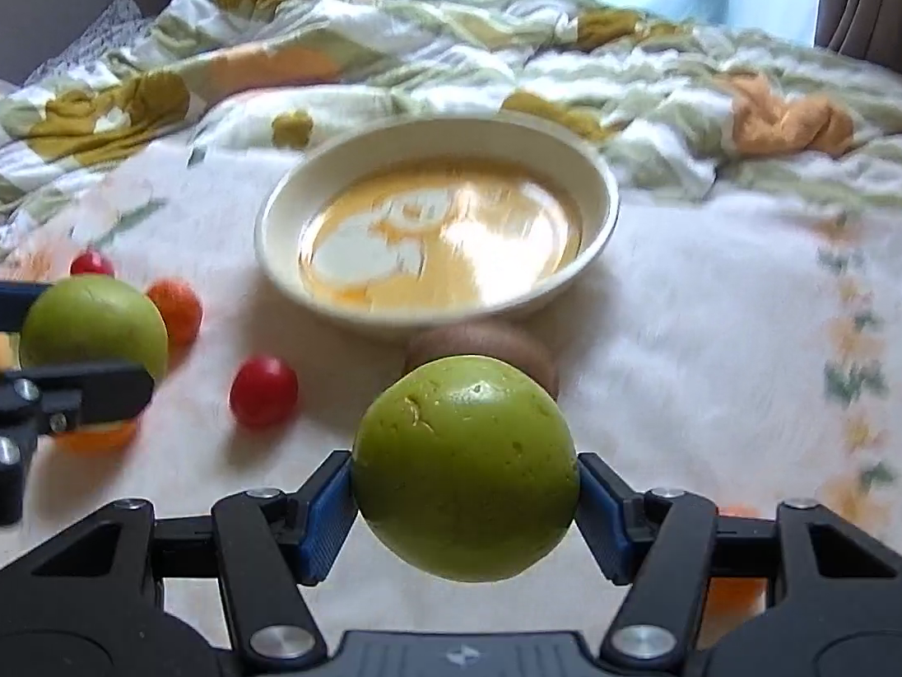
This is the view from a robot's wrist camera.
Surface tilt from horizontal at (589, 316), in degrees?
0 degrees
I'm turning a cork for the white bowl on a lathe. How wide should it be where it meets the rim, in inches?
7.0 inches
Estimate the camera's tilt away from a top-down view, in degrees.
43 degrees
